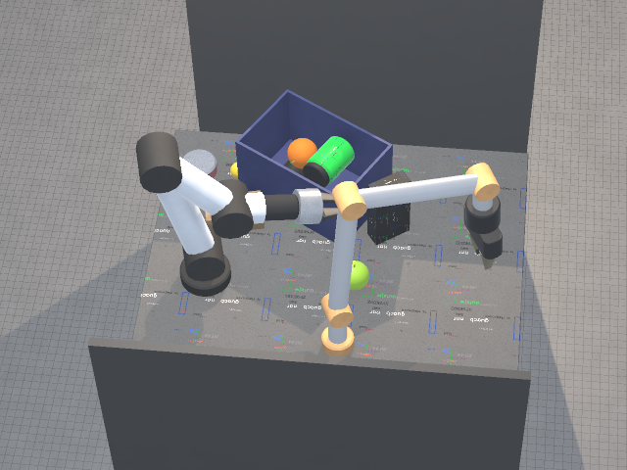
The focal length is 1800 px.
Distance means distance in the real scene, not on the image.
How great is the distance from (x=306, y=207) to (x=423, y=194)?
1.203 ft

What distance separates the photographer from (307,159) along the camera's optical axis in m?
4.161

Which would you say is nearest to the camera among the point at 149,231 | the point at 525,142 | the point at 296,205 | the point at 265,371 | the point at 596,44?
the point at 265,371

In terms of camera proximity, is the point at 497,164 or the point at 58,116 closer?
the point at 497,164

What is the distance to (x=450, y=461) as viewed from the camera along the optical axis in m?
3.776

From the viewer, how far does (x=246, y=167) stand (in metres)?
4.176

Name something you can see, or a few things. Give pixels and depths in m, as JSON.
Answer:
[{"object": "jar", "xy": [329, 161], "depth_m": 4.115}]

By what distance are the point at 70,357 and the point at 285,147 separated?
92.4cm

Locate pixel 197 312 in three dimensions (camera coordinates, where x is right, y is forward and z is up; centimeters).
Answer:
(-26.0, 404.2, -17.4)

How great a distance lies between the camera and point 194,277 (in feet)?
13.186

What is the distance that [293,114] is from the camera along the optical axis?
4270 millimetres

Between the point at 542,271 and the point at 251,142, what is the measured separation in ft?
3.727

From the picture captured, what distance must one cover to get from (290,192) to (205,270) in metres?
0.285

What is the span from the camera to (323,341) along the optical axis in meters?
3.946

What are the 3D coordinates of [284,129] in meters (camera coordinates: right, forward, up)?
(-0.069, 4.302, 0.251)

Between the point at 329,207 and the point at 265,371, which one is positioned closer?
the point at 265,371

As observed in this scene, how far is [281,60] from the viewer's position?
459.3 cm

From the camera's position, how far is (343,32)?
4491mm
